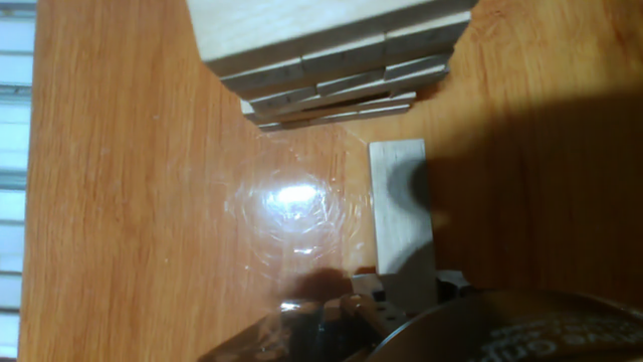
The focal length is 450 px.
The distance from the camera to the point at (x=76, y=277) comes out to 23.4 centimetres.
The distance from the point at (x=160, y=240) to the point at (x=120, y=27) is 11.3 centimetres.
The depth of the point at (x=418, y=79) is 18.1 centimetres.
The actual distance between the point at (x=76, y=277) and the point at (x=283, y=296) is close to 10.7 centimetres.
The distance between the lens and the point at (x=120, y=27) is 23.9 centimetres.
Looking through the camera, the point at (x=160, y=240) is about 23.3 centimetres away.
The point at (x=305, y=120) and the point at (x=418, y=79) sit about 6.1 centimetres from each other.
